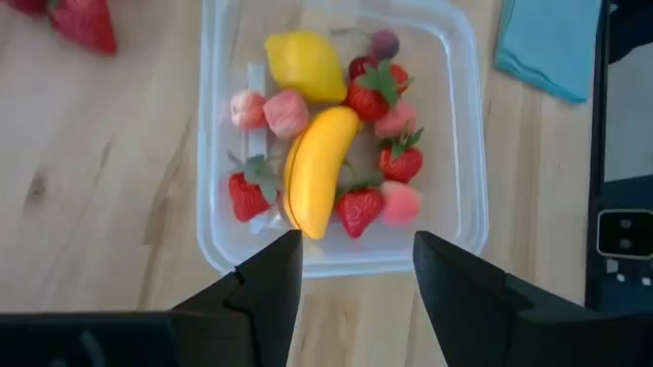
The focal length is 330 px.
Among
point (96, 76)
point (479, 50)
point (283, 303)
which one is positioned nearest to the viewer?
point (283, 303)

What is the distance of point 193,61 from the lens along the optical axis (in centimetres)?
22.6

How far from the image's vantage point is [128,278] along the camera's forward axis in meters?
0.200

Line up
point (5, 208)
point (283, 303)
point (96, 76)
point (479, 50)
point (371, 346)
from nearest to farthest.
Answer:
point (283, 303)
point (5, 208)
point (96, 76)
point (371, 346)
point (479, 50)

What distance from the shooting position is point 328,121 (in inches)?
8.66

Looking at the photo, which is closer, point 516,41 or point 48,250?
point 48,250

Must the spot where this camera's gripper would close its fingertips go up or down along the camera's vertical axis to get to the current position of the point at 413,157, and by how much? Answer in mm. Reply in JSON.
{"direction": "up", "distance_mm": 40}

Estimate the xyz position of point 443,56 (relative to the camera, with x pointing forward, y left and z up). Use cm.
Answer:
(29.6, -10.3, 11.7)

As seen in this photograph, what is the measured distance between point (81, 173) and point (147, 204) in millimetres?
41

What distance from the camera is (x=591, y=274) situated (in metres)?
0.320

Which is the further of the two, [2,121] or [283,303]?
[2,121]

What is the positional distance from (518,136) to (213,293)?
33.0 centimetres

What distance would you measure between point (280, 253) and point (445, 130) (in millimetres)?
241

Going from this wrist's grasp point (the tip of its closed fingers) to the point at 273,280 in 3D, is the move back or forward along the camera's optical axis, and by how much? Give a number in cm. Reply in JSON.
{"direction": "back", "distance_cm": 3.9}

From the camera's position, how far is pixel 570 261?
1.047 feet

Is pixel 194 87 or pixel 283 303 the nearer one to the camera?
pixel 283 303

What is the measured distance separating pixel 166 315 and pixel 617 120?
0.456 m

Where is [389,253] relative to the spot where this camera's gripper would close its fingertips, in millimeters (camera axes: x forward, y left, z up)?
(148, -37, -33)

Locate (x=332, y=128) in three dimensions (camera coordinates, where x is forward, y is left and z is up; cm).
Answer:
(22.0, -0.2, 3.8)

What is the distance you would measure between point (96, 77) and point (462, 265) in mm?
236

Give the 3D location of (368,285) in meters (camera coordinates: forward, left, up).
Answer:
(0.250, -0.030, -0.075)

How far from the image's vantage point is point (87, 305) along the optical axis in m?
0.192

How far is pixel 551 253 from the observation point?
12.30 inches

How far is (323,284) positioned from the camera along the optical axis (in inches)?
9.39

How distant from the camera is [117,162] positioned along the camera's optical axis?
20.5 cm

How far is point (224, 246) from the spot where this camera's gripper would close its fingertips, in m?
0.137

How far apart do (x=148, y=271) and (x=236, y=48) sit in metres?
0.162
